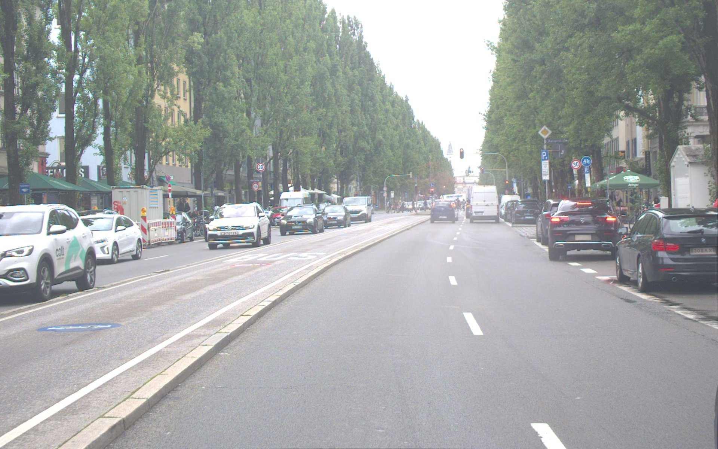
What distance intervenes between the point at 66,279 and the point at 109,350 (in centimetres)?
1003

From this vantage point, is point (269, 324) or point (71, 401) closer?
point (71, 401)

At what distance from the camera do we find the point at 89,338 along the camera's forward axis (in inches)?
550

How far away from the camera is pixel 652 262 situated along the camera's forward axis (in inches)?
859

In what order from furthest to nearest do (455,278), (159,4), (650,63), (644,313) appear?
(159,4)
(650,63)
(455,278)
(644,313)

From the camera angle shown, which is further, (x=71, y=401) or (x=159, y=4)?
(x=159, y=4)

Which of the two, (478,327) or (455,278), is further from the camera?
(455,278)

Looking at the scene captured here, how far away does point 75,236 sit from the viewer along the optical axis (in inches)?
900

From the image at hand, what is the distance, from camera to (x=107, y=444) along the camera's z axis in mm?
7724

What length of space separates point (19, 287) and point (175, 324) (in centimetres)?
724

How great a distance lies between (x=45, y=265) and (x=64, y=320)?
549 centimetres

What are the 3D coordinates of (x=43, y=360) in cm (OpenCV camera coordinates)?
(-297, 132, 1218)

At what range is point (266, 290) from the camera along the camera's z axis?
66.8 ft

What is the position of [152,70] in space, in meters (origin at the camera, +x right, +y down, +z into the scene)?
(-10.61, -7.73, 66.59)

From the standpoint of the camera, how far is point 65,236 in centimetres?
2239

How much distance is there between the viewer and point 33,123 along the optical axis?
168 feet

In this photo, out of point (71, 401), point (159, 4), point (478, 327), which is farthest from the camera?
point (159, 4)

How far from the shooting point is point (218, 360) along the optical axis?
40.0ft

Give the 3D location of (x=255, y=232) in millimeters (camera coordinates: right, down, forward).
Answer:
(-3634, 456, 46338)

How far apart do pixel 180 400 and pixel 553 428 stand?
9.50ft

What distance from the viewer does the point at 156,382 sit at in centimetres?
1025

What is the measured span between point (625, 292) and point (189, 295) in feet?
24.0

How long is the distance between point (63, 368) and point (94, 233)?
1277 centimetres
